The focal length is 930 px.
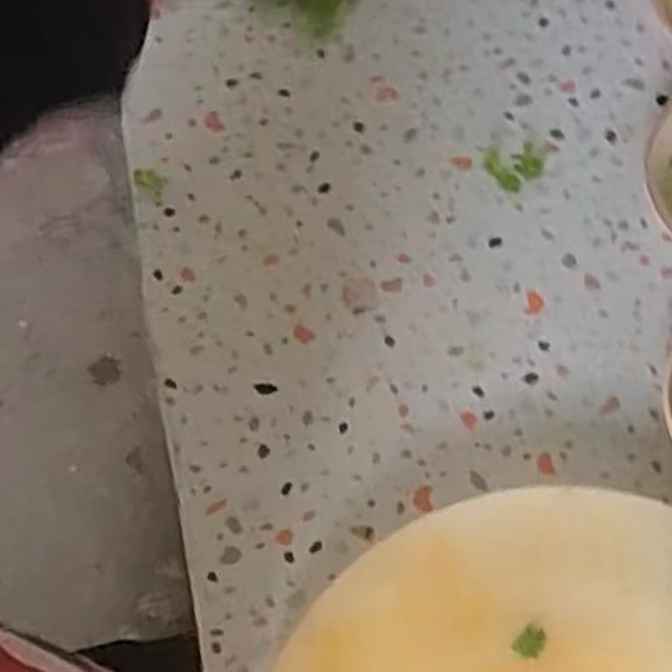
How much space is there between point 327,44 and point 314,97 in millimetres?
51

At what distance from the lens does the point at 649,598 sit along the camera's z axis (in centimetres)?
56.9

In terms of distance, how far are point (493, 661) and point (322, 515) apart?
16.6cm

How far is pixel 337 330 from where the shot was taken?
0.72 meters

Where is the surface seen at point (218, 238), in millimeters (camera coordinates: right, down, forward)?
(-92, -76, 753)

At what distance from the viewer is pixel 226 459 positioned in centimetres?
69.3

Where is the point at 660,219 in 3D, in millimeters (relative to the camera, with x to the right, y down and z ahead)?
(255, -92, 727)

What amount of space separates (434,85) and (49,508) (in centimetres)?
97.4

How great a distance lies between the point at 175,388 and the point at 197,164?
0.19 metres

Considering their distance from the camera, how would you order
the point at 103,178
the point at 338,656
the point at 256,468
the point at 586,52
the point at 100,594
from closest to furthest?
the point at 338,656, the point at 256,468, the point at 586,52, the point at 100,594, the point at 103,178

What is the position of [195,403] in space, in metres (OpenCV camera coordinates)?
(-0.105, 0.051, 0.707)

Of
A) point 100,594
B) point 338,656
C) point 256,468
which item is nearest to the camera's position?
point 338,656

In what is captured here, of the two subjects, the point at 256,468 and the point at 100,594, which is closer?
the point at 256,468

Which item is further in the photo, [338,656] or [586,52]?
[586,52]

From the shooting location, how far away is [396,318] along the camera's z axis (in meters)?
0.72

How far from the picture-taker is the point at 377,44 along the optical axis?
2.617 feet

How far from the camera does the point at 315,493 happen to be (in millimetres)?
678

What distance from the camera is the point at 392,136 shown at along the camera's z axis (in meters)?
0.77

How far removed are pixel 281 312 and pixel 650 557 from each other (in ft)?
1.07

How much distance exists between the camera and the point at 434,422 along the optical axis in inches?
27.10

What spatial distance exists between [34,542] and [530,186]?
101.5 centimetres

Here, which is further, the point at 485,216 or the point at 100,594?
the point at 100,594

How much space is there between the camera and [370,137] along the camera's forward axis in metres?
0.77
